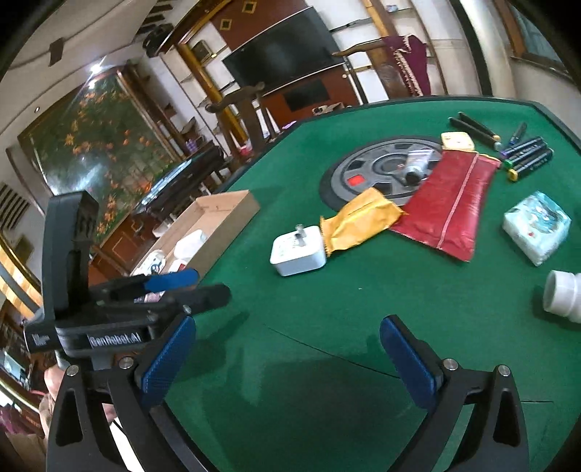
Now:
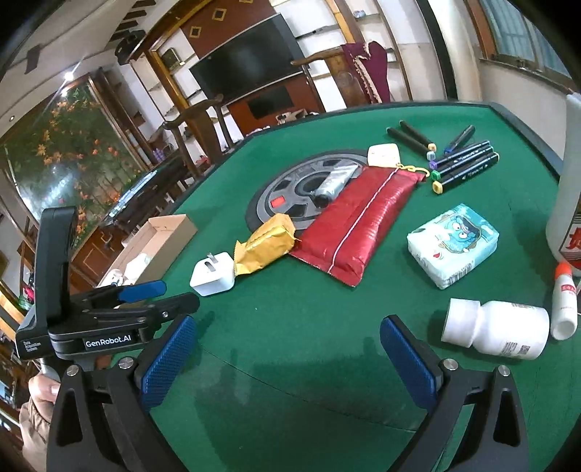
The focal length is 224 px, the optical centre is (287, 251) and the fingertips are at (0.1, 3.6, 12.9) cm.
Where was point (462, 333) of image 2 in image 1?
[564, 302]
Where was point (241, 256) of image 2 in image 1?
[337, 229]
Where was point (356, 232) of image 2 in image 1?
[460, 209]
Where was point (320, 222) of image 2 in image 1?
[420, 198]
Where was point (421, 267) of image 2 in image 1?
[517, 244]
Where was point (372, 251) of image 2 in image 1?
[476, 228]
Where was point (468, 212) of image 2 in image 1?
[545, 198]
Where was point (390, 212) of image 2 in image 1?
[483, 193]
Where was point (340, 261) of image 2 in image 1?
[449, 237]
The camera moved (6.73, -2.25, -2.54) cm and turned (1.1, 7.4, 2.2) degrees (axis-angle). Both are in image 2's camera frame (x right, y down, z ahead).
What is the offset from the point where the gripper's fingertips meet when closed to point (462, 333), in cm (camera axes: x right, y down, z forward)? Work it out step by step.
Match in image 1: (564, 302)
Lens distortion: large, but it has little effect on this depth
Corrected for the turn = (564, 302) rotated by (-1.1, -7.4, -2.2) degrees = (503, 291)
Parallax in y = 291 - 333 = -42 px
Pixels from centre = 291 - 251 = 40 px
Depth = (focal length * move down - pixels from centre * move ahead) / parallax = (224 * (-2.25) - 40 * (-2.54)) / (-42) = (-504 - (-101.6)) / (-42) = -402.4 / (-42) = 9.6 cm
Right of the camera: about 10.4 cm
Down from the camera: about 4.9 cm
Offset = (right, down, depth) - fingertips = (10.4, 4.9, 9.6) - (0.1, 3.6, 12.9) = (10.3, 1.3, -3.3) cm
Is that point where the fingertips would close? no
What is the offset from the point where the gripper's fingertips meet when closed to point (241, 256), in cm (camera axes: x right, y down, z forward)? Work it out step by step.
Match in image 1: (337, 229)
Lens distortion: small
Corrected for the turn = (337, 229) rotated by (-1.1, -7.4, -2.2) degrees = (306, 232)
Parallax in x = 306 - 241 = 65 px
Pixels from centre = 306 - 287 = 19 px
Depth = (focal length * move right - pixels from centre * move ahead) / parallax = (224 * 6.73 - 19 * (-2.54)) / 65 = (1507.52 - (-48.26)) / 65 = 1555.78 / 65 = 23.9 cm
Right of the camera = (x - centre x) * depth / focal length = (241 - 287) * 23.9 / 224 = -4.9 cm
Down from the camera = (y - centre y) * depth / focal length = (256 - 251) * 23.9 / 224 = 0.5 cm
Offset = (right, down, depth) - fingertips = (-4.9, 0.5, 23.9) - (0.1, 3.6, 12.9) = (-5.0, -3.1, 11.0) cm
Is that point where the fingertips would close? no
